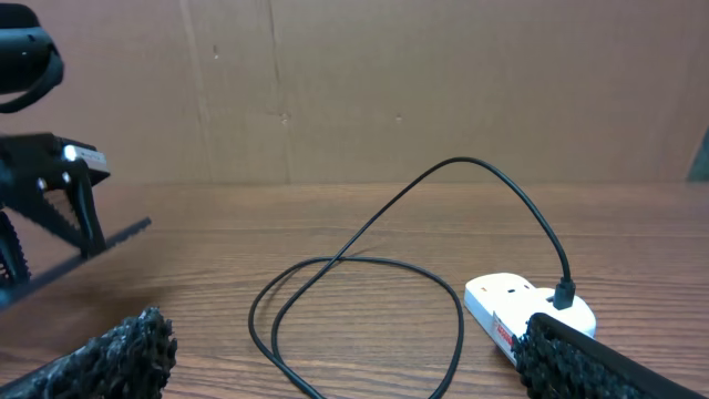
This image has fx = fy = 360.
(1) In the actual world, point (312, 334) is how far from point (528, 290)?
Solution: 19.1cm.
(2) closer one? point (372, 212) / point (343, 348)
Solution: Point (343, 348).
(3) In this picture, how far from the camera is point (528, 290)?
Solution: 29.3cm.
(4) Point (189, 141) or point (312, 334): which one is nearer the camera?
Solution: Point (312, 334).
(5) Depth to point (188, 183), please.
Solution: 67.7cm.
